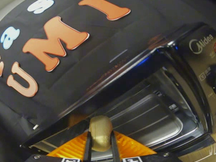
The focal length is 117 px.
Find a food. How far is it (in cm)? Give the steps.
Position in the image: (101, 132)
Edge pixels: (89, 133), (111, 133)
Apparent size = 111 - 89 = 22 px
Physical size ~ 2.6 cm
Depth = focal length * physical size / apparent size = 117 * 2.6 / 22 = 13.8 cm
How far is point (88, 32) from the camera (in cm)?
60.6
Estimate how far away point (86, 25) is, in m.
0.58
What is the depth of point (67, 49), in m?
0.68
